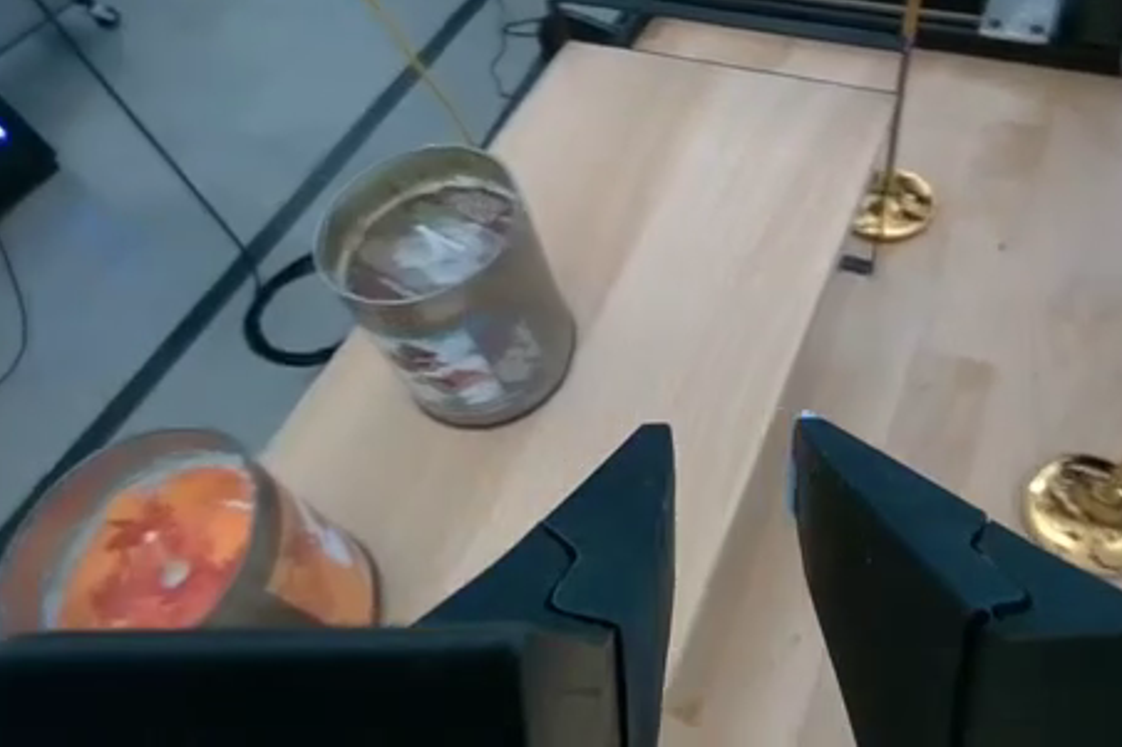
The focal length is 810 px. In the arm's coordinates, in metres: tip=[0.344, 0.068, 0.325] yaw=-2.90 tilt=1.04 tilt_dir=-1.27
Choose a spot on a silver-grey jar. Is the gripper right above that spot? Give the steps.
Silver-grey jar: pixel (445, 289)
Where the gripper would land: below the picture
Offset right in the picture ≈ -0.088 m
Offset up in the picture ≈ 0.119 m
Picture right, in the arm's axes = (cos(yaw), sin(yaw)) = (cos(-2.90), sin(-2.90)) = (-0.971, -0.239)
Picture up, in the arm's axes = (-sin(yaw), cos(yaw)) = (0.239, -0.971)
Move = offset right × picture right + offset up × picture up = -0.088 × (-0.971, -0.239) + 0.119 × (0.239, -0.971) = (0.114, -0.095) m
New position = tip + move = (0.344, 0.068) + (0.114, -0.095) = (0.458, -0.027) m
Distance to move = √(0.114² + (-0.095)²) = 0.148 m
Lined up (within 0.02 m)? 0.148 ≥ 0.02, so no
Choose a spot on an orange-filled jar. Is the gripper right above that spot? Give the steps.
Orange-filled jar: pixel (184, 549)
Where the gripper would land: below the picture
Offset right in the picture ≈ -0.167 m
Offset up in the picture ≈ 0.043 m
Picture right, in the arm's axes = (cos(yaw), sin(yaw)) = (cos(-2.90), sin(-2.90)) = (-0.971, -0.239)
Picture up, in the arm's axes = (-sin(yaw), cos(yaw)) = (0.239, -0.971)
Move = offset right × picture right + offset up × picture up = -0.167 × (-0.971, -0.239) + 0.043 × (0.239, -0.971) = (0.172, -0.002) m
New position = tip + move = (0.344, 0.068) + (0.172, -0.002) = (0.516, 0.066) m
Distance to move = √(0.172² + (-0.002)²) = 0.172 m
Lined up (within 0.02 m)? 0.172 ≥ 0.02, so no
